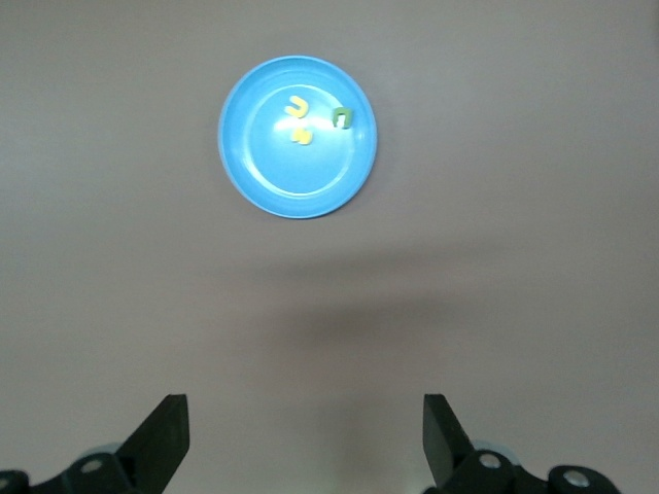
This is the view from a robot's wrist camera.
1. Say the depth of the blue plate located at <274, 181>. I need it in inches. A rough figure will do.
21 inches
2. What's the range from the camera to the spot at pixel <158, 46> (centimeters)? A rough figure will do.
51 centimeters
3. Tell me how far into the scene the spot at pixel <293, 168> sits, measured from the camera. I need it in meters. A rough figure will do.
0.52 meters
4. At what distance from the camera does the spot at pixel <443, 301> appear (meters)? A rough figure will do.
0.55 meters
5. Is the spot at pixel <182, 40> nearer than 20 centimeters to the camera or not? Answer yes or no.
No
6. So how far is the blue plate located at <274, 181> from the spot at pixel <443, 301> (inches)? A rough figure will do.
11 inches
